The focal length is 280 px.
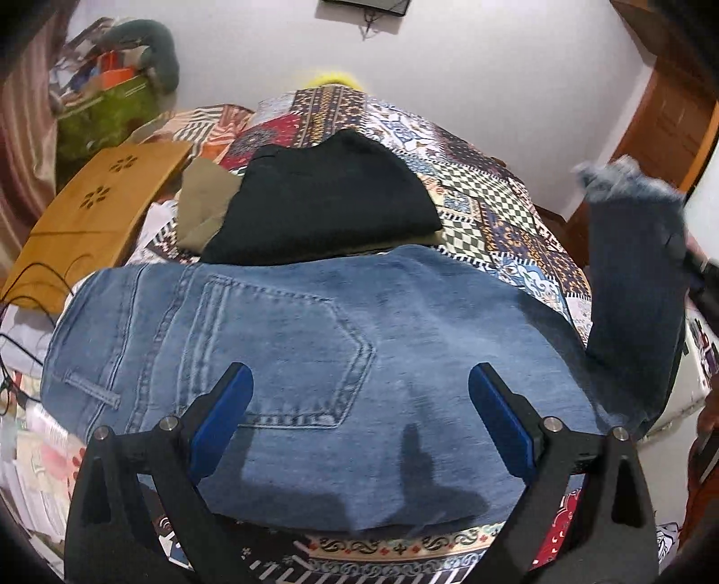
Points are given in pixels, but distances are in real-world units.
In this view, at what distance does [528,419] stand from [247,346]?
0.169 m

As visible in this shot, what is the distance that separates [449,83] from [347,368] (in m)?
1.607

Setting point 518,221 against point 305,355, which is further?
point 518,221

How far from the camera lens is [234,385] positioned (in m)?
0.091

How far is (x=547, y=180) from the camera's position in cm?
167.0

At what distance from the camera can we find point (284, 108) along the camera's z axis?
0.553m

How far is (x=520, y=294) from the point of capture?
0.262 meters

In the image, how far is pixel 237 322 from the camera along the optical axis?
18.5 cm

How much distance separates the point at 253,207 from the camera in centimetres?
25.3

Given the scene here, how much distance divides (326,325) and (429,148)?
56.9 centimetres

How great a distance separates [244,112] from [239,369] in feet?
3.020

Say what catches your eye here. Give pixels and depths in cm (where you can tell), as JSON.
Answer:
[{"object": "olive garment", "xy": [202, 201], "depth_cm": 29.1}, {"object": "patterned bedspread", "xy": [494, 201]}, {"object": "wooden lap tray", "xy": [89, 215]}, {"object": "green bag", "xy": [103, 112]}]

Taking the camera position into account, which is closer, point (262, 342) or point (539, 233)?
point (262, 342)

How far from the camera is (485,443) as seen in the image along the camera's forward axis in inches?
5.76

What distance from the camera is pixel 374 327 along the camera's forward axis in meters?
0.205

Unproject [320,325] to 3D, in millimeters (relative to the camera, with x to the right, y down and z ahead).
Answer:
(-29, 26, 198)

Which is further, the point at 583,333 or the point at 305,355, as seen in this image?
the point at 583,333

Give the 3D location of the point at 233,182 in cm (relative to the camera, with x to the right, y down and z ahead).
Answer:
(-17.9, -15.2, 33.8)
